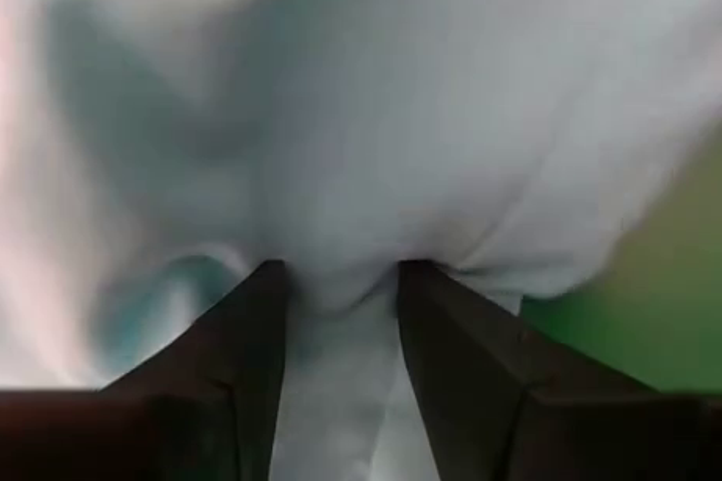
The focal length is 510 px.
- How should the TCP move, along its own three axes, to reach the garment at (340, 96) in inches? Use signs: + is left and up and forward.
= [+0.1, +1.6, +0.1]
